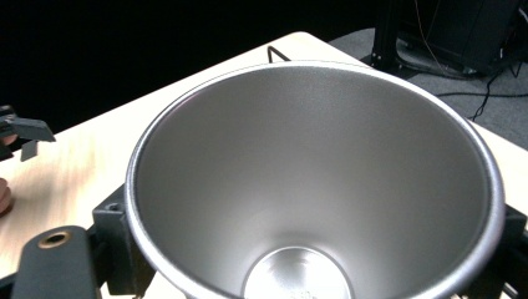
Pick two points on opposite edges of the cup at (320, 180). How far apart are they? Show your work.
Physical size ≈ 7.6 cm
Opposite edges: (126, 180), (501, 180)
Size in pixels = 501 − 126 = 375 px
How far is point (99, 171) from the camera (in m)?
0.358
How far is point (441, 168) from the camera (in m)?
0.067
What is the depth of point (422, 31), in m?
1.333
